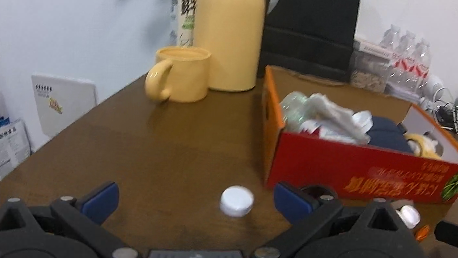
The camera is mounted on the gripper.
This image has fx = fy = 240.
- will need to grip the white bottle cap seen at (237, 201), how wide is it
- 1.3 inches
